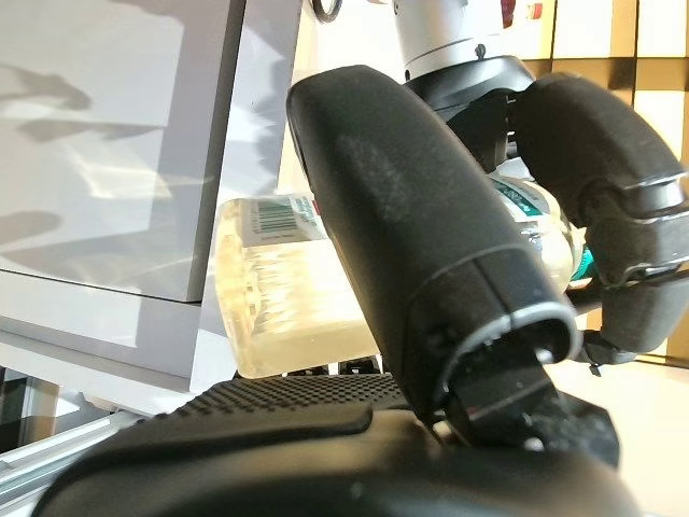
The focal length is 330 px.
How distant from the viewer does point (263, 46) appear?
7.13 inches

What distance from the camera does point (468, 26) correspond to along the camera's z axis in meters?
0.145

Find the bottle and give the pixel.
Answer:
(279, 312)

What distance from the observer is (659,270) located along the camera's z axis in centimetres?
9.4

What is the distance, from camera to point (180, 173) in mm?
201
